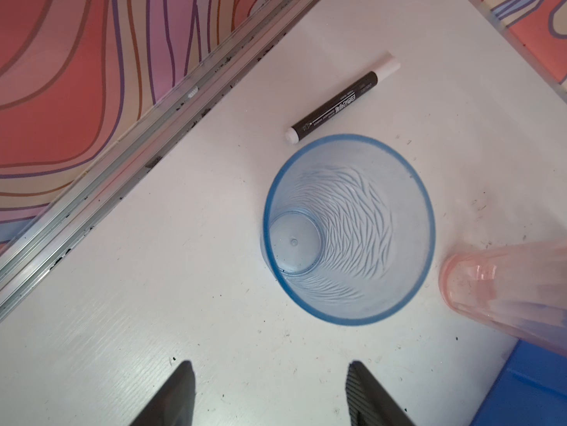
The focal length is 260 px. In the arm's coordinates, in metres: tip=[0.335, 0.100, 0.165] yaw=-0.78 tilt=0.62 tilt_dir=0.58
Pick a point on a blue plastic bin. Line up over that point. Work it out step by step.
Blue plastic bin: pixel (560, 413)
Going straight down, the gripper lands at: (245, 310)
Offset right in the image ≈ 0.239 m
Offset up in the image ≈ -0.069 m
Image right, in the arm's axes = (cos(yaw), sin(yaw)) = (cos(-0.78), sin(-0.78)) = (0.711, -0.703)
Image up, in the arm's axes = (-sin(yaw), cos(yaw)) = (0.703, 0.711)
Move = offset right × image right + offset up × image up = 0.239 × (0.711, -0.703) + (-0.069) × (0.703, 0.711) = (0.121, -0.217) m
New position = tip + move = (0.335, 0.100) + (0.121, -0.217) = (0.456, -0.117) m
Length of the move = √(0.121² + (-0.217)²) = 0.248 m
Lined up before moving (within 0.02 m)? 0.248 ≥ 0.02, so no
